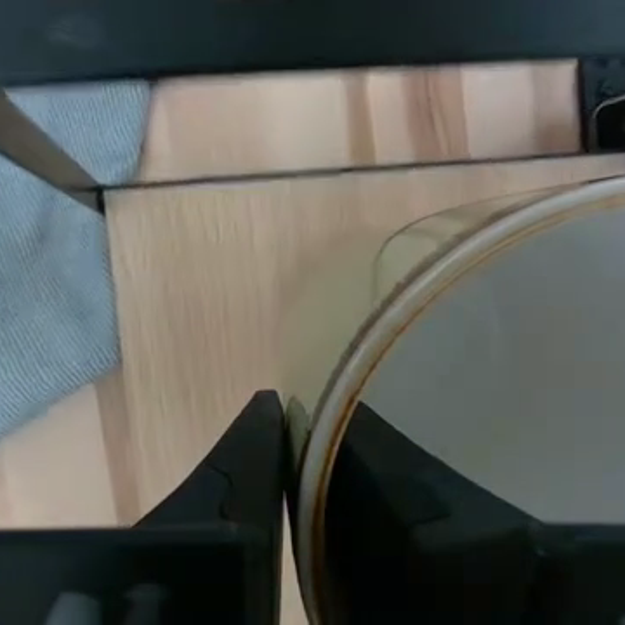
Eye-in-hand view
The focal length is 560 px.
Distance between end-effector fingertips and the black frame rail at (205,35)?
7.0 centimeters
